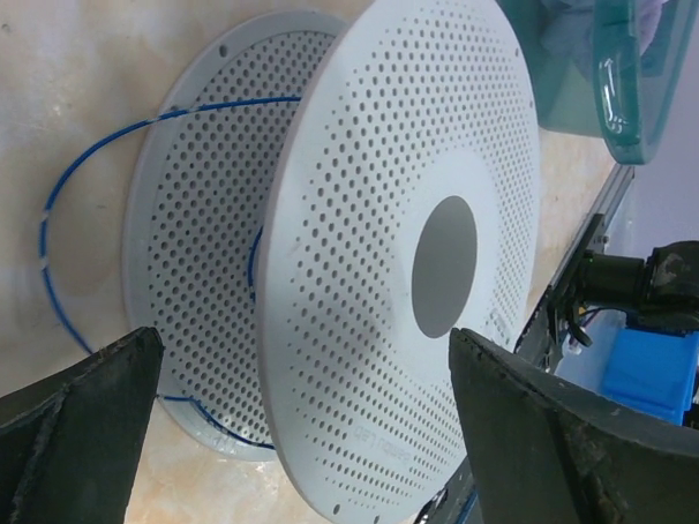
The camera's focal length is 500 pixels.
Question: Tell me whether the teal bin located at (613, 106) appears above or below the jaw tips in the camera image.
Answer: above

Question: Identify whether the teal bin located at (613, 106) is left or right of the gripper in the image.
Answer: right

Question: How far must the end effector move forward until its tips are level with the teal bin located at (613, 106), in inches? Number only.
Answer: 8.3

